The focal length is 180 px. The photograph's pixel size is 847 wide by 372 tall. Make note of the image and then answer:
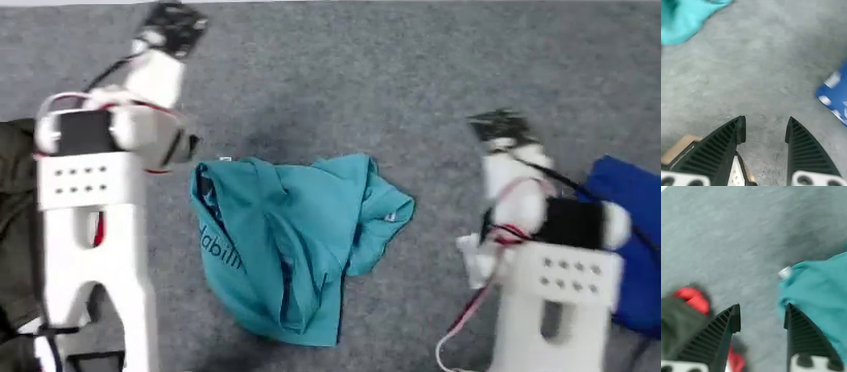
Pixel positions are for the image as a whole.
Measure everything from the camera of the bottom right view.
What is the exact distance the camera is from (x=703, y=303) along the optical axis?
23.6 centimetres

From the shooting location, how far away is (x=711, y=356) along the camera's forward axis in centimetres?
8.3

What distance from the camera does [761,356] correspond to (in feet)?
0.816

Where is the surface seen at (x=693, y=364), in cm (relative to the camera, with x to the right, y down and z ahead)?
(-2.6, 3.6, 7.5)

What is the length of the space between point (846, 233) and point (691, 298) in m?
0.218

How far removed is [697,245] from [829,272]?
19.1 cm

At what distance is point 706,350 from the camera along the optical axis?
8.7 centimetres

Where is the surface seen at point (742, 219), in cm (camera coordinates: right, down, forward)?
(-1.7, -8.6, 25.5)

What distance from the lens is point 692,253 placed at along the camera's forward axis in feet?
0.901

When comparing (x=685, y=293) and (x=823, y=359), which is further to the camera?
(x=685, y=293)

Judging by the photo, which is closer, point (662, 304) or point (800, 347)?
point (800, 347)

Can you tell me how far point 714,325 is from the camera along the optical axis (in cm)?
10.7

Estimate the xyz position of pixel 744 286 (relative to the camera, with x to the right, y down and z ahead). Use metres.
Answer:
(-0.014, 0.010, 0.251)

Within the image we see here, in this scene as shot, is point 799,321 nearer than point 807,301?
Yes

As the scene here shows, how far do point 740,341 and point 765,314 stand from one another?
0.055 m

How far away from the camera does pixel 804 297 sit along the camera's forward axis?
199mm

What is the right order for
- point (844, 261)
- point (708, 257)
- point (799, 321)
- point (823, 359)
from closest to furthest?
point (823, 359) → point (799, 321) → point (844, 261) → point (708, 257)

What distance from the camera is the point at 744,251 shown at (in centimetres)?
25.6

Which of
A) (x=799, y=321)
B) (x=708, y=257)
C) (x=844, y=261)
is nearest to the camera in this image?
(x=799, y=321)

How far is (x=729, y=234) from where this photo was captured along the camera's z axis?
260mm

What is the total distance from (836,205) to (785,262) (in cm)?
9.3

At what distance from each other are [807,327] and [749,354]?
175 millimetres

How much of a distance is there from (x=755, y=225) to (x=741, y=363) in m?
0.185
